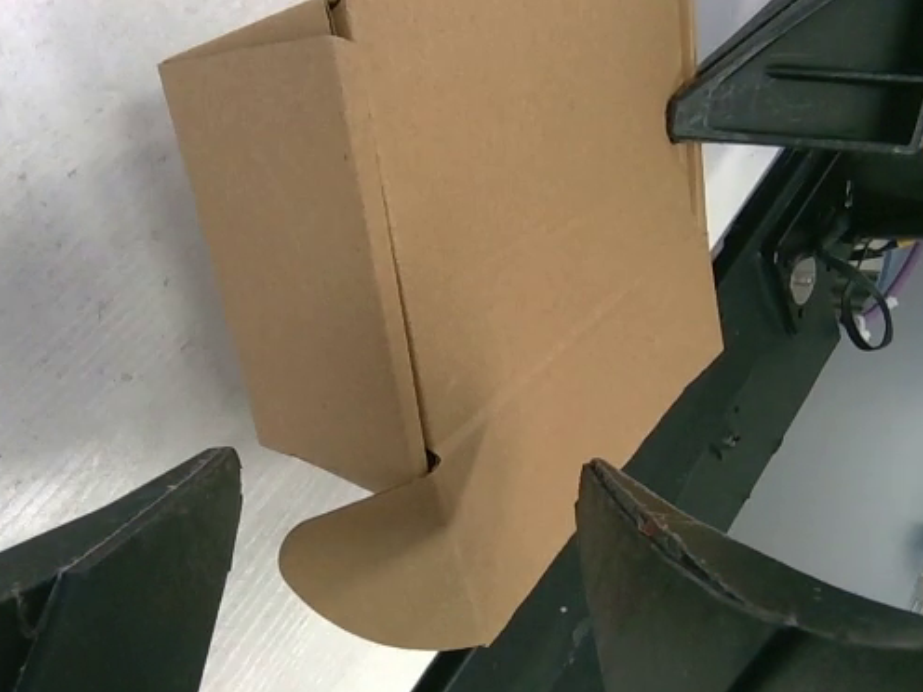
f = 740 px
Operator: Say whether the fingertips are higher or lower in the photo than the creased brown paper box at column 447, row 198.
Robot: Lower
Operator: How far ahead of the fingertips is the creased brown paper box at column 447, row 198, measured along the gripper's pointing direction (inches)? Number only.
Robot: 1.6
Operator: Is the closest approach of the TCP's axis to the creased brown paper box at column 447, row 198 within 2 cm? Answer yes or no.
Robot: No
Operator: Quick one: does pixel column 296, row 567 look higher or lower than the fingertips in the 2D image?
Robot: Lower
